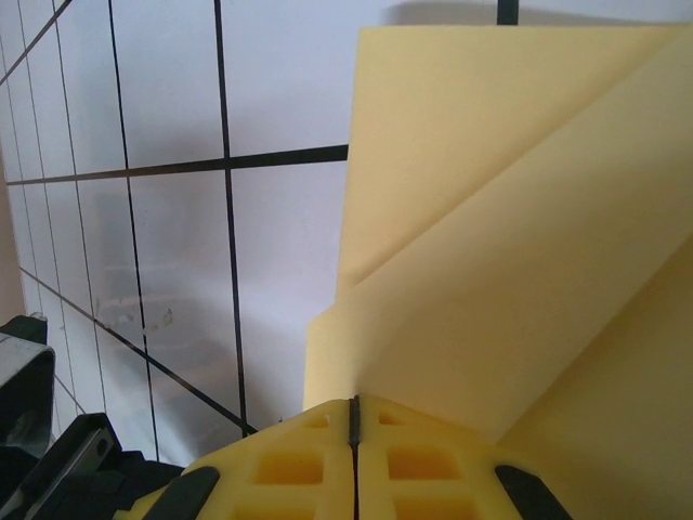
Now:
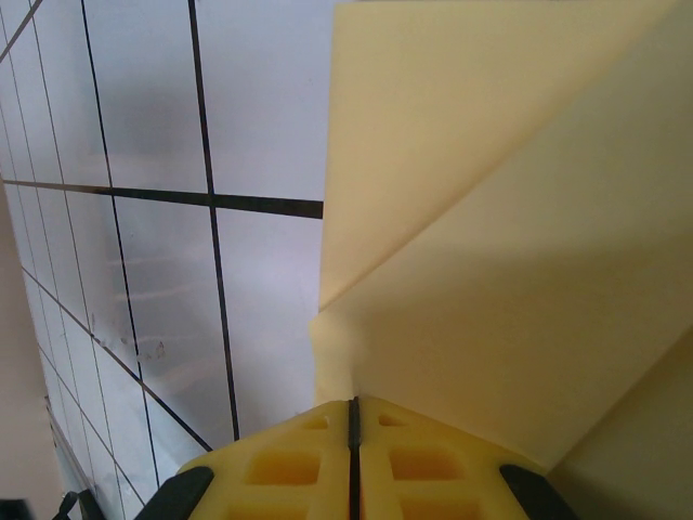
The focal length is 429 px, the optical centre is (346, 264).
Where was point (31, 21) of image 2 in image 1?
[54, 24]
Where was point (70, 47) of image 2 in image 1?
[93, 41]
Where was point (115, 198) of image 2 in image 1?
[130, 179]
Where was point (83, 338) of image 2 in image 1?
[85, 327]
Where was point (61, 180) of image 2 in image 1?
[72, 169]
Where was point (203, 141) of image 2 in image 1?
[222, 111]
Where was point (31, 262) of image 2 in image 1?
[33, 260]
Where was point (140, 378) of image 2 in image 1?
[145, 352]
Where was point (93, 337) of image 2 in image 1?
[96, 322]
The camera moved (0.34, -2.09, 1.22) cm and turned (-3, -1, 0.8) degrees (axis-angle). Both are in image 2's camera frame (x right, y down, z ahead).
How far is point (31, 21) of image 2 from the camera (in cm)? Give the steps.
Same point in image 1: (54, 24)
Lens distortion: small
With the camera's turn undone = (54, 24) rotated by (3, 1, -0.8) degrees = (52, 1)
Shift in x = 52 - 31 = 21 px
Pixels from centre = 52 - 346 = -294 px
Depth = (focal length · move right - pixels from centre · move ahead) / shift = (429 · 0.34 - (-294) · 1.22) / 21 = (145.86 - (-358.68)) / 21 = 504.54 / 21 = 24.0 cm
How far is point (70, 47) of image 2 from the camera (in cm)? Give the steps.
Same point in image 1: (93, 41)
Lens distortion: small
With the camera's turn undone = (93, 41) rotated by (3, 1, -0.8) degrees = (93, 18)
Shift in y = 18 - 47 = -29 px
Pixels from centre = 18 - 264 = -246 px
Depth = (focal length · move down - pixels from centre · move ahead) / shift = (429 · (-2.09) - (-246) · 1.22) / (-29) = (-896.61 - (-300.12)) / (-29) = -596.49 / (-29) = 20.6 cm
